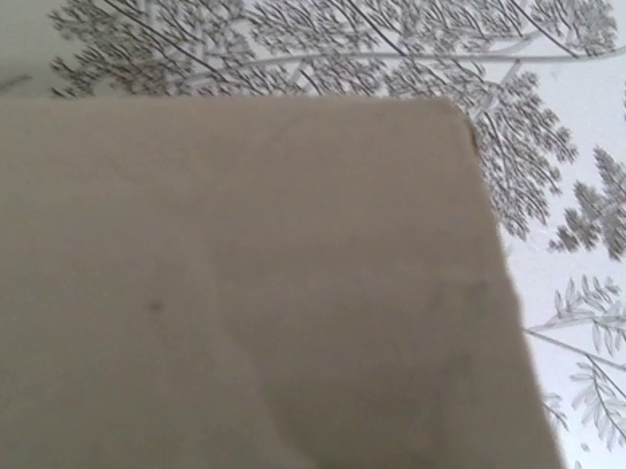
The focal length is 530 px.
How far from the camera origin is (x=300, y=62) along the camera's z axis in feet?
0.452

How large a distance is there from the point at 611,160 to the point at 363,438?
0.136 m

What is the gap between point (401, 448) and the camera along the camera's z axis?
6.5cm

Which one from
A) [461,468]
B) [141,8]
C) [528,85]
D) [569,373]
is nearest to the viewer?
[461,468]

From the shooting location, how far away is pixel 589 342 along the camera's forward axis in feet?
0.560

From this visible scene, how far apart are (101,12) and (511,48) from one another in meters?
0.110

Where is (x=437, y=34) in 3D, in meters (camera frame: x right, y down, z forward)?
(0.034, -0.055, 0.142)

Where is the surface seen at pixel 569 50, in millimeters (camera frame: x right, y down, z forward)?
(74, -54, 150)

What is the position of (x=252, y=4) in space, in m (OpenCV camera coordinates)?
(-0.015, -0.058, 0.133)

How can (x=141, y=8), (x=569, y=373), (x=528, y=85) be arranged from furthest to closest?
(x=569, y=373), (x=528, y=85), (x=141, y=8)

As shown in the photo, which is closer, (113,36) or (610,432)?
(113,36)

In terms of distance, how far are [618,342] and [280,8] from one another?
15.1cm

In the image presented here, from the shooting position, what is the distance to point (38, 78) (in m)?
0.128

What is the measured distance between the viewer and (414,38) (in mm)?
141

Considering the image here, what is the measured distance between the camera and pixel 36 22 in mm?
126

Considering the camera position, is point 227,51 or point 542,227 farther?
point 542,227

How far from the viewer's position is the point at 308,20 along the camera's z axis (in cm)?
13.6

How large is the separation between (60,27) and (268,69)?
51 mm

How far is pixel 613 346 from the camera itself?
6.80 inches

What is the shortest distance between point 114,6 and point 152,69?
1.7 centimetres

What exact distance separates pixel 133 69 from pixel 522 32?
4.19 inches

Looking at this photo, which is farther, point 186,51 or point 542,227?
point 542,227

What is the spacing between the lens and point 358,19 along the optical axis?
0.138 m
